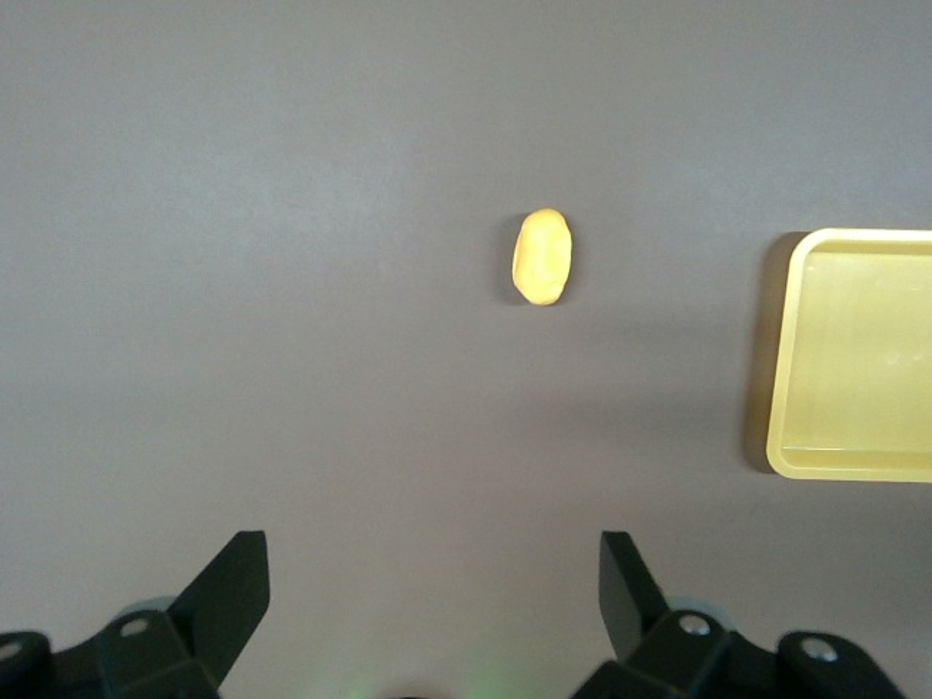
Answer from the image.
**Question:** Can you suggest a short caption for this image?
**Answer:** Robot gripper above a tabletop

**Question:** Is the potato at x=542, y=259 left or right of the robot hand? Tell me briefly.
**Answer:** Confirmed: right.

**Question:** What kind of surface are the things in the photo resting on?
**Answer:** A plain, smooth grey surface

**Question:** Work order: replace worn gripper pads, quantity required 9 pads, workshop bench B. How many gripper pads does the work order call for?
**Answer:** 9 pads

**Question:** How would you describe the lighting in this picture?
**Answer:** The lighting is soft and rather dim, with gentle shadows beside the objects.

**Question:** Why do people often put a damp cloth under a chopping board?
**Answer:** It keeps the board from sliding around while they cut.

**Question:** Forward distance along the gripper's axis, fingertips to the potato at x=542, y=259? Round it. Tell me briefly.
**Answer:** About 39cm along the axis.

